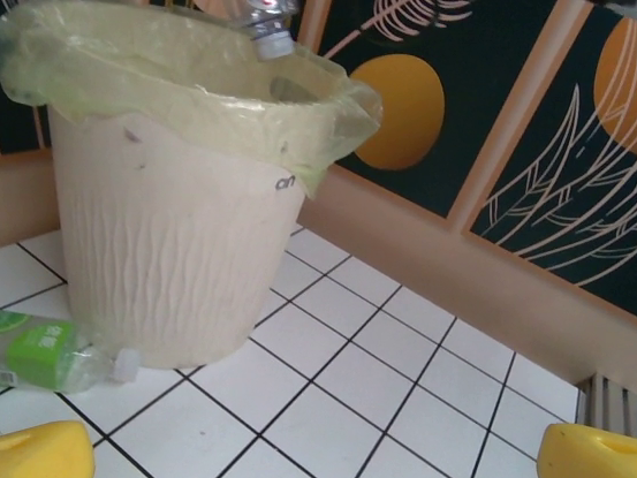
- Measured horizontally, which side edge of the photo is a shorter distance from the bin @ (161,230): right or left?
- left
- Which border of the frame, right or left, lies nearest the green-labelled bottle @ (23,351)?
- left
